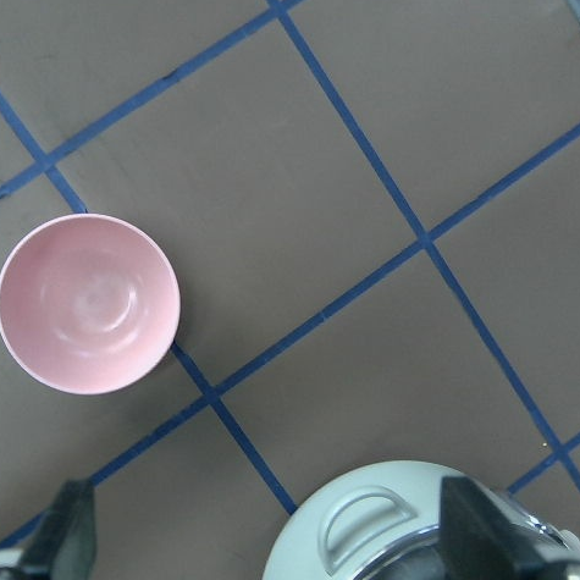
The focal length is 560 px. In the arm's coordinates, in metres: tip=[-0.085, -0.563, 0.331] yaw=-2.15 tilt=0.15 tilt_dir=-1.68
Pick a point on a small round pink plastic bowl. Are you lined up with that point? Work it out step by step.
Small round pink plastic bowl: at (87, 290)
Going straight down, the gripper lands at: (181, 342)
Error right in the image ≈ -0.078 m
Error up in the image ≈ 0.047 m
Image right, in the arm's axes = (cos(yaw), sin(yaw)) = (cos(-2.15), sin(-2.15)) = (-0.547, -0.837)
Image up, in the arm's axes = (-sin(yaw), cos(yaw)) = (0.837, -0.547)
Move = error right × image right + error up × image up = -0.078 × (-0.547, -0.837) + 0.047 × (0.837, -0.547) = (0.082, 0.040) m
Target = tip + move = (-0.085, -0.563) + (0.082, 0.040) = (-0.003, -0.523) m
Length of the move = √(0.082² + 0.040²) = 0.091 m
Lined up (within 0.02 m)? 0.091 ≥ 0.02, so no
